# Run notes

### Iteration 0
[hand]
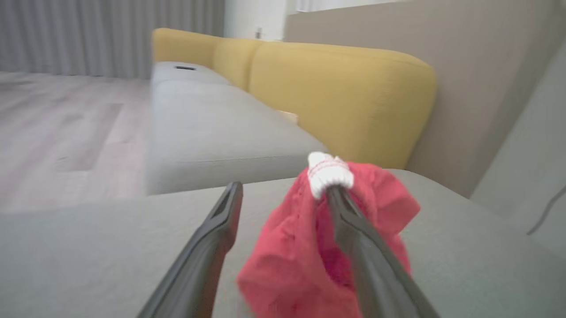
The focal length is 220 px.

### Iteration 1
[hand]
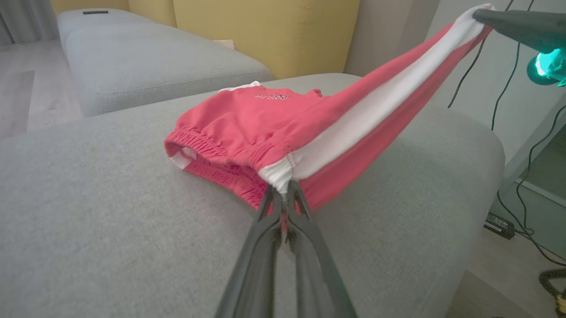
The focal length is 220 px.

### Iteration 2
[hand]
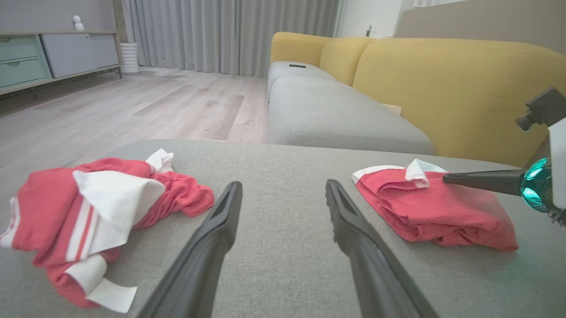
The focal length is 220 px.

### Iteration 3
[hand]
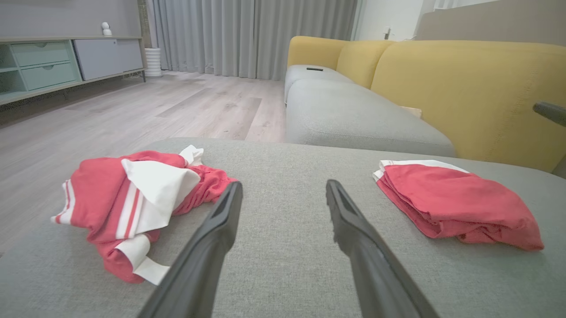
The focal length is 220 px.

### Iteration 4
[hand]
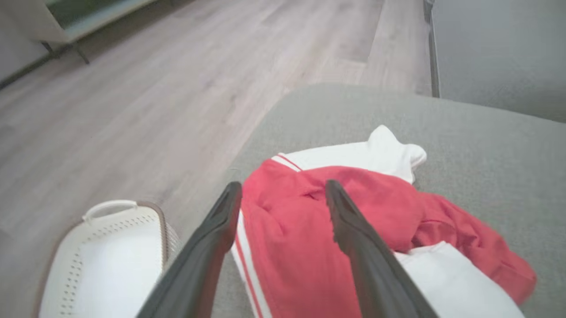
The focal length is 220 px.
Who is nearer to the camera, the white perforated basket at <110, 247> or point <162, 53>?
the white perforated basket at <110, 247>
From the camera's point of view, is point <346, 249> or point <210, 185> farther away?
point <210, 185>
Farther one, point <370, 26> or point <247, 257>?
point <370, 26>
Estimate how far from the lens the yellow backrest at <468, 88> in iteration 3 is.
75.7 centimeters
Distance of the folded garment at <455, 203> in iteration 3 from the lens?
26.0 centimeters
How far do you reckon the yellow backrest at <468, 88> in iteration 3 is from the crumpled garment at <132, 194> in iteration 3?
103.8 centimeters
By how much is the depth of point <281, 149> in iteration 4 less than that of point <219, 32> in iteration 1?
76.4 centimeters
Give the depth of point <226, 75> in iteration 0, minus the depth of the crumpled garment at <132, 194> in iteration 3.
178.1 centimeters
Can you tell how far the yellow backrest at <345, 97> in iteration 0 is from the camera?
75.2 centimeters
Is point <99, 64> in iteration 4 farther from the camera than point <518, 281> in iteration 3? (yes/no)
yes
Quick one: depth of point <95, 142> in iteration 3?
121.6 centimeters
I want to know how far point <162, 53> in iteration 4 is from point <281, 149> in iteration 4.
139.7 centimeters
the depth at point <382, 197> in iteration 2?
29.7 centimeters
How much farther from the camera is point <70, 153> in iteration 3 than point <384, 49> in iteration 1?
27.5 centimeters
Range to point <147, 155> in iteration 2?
40.5 centimeters
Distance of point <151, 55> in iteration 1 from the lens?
64.9 centimeters
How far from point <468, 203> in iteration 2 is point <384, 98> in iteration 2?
108.2 centimeters
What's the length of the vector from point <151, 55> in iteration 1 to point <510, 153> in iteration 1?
131.6 centimeters
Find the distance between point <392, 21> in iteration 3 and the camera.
203.1 centimeters
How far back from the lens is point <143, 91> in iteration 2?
216.4 centimeters
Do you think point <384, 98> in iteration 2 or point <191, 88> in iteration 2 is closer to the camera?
point <384, 98> in iteration 2
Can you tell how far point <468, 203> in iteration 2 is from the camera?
26.6 centimeters
